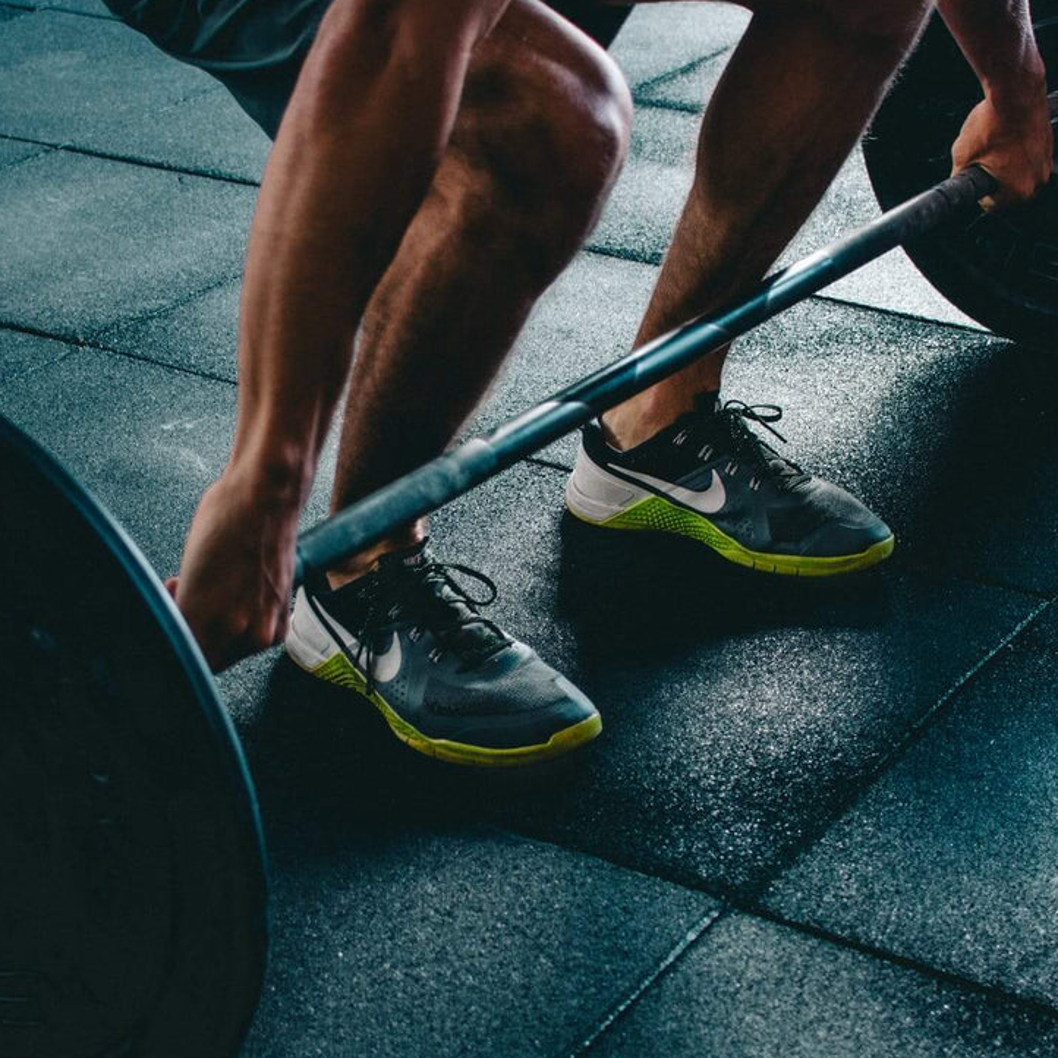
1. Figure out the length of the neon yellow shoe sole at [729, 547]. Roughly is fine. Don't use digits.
twenty-seven centimetres
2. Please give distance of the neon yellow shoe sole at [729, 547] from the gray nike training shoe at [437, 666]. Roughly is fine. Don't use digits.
thirty-three centimetres
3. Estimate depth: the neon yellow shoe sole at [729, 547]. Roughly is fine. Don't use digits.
two hundred thirty-six centimetres
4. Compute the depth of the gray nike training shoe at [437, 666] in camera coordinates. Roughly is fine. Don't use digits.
two hundred sixteen centimetres
